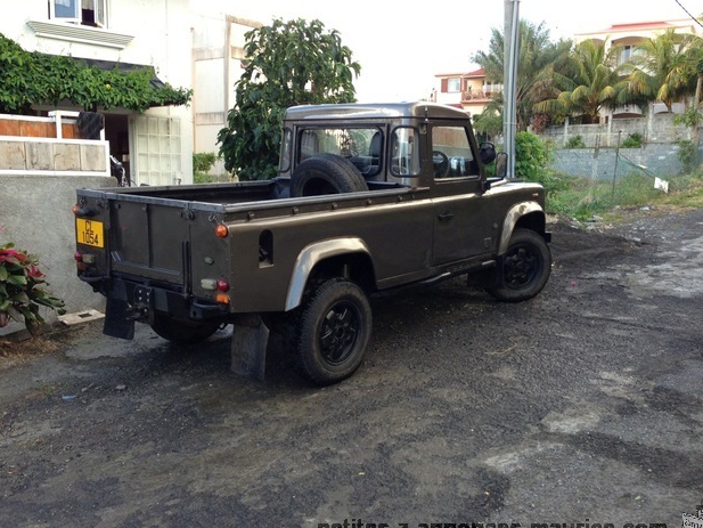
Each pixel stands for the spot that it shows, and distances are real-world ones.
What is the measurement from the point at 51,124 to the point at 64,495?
4.58 m

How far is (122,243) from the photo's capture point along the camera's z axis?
517 cm

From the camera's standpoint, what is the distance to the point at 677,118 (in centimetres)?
3026

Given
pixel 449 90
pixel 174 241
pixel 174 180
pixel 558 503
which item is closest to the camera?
pixel 558 503

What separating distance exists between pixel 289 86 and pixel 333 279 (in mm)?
5085

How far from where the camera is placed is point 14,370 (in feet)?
19.0

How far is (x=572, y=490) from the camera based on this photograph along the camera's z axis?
3.67 m

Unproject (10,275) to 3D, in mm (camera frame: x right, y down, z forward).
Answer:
(-2787, 93, 5841)

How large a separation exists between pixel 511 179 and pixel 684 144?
17.9 m

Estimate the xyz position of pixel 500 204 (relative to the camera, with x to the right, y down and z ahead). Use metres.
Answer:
(1.44, -0.57, 6.99)

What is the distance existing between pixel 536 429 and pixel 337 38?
22.1 feet

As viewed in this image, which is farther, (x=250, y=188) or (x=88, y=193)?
(x=250, y=188)

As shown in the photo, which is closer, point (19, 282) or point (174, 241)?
point (174, 241)

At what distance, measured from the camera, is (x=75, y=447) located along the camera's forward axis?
169 inches

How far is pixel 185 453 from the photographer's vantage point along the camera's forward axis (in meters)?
4.18

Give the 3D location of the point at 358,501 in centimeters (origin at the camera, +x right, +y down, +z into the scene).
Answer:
(3, 118, 360)

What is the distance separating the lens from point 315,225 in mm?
4883

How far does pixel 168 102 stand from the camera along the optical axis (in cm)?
1173

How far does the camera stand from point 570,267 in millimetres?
9578

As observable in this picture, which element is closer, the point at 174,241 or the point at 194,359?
the point at 174,241

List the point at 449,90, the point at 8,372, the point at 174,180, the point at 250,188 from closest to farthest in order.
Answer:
the point at 8,372, the point at 250,188, the point at 174,180, the point at 449,90

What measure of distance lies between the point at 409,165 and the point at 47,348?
3.54m

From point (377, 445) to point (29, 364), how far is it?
330cm
